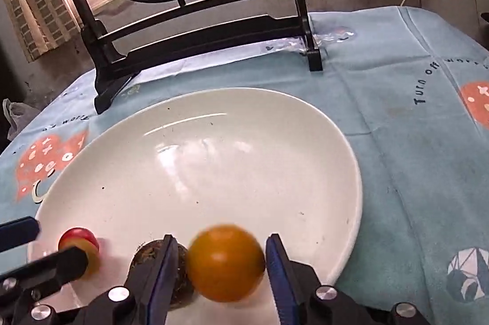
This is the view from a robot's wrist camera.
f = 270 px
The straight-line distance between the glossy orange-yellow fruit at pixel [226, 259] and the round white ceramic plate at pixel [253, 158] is 12.6 centimeters.
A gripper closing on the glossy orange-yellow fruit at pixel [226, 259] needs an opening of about 3.4 centimeters.
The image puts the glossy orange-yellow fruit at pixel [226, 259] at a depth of 10.9 centimeters.
